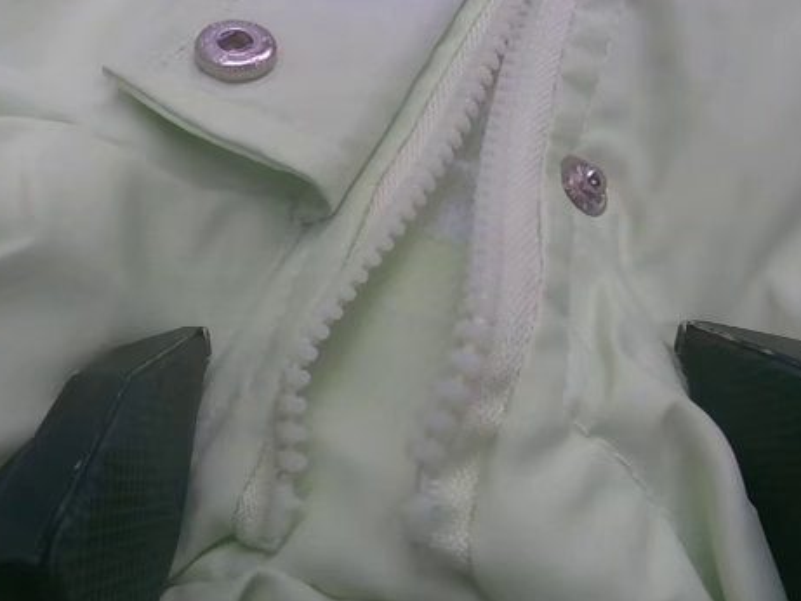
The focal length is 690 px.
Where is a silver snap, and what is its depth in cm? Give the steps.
Position in the image: (235, 49)
Endpoints: (195, 51), (277, 51)
Span in pixels = 277 - 195 = 82 px
Real span ≈ 1.2 cm
Depth = focal length · real span / span in pixels = 690 · 1.2 / 82 = 10.1 cm
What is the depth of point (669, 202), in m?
0.11
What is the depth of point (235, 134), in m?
0.09
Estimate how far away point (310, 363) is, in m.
0.09
